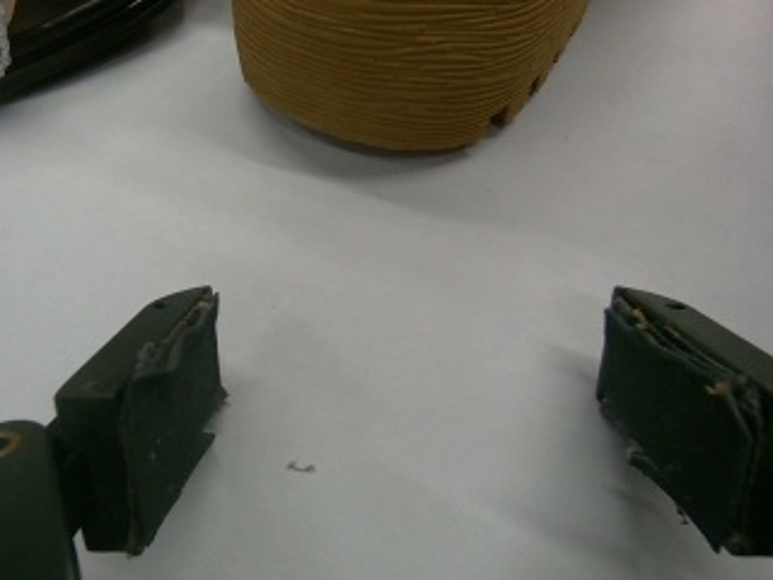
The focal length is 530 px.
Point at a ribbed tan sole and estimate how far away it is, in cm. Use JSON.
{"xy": [394, 73], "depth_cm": 11.8}
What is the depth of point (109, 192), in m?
0.136
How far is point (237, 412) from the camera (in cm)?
10.3
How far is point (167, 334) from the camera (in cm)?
7.4
